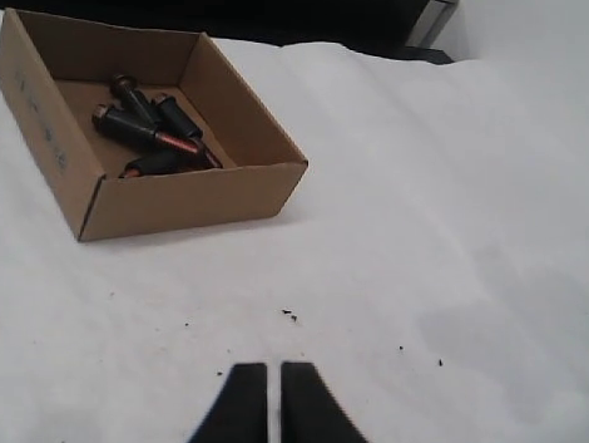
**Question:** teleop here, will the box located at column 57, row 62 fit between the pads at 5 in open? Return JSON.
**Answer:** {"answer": false}

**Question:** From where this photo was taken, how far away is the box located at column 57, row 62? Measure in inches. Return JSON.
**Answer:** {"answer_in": 16.6}

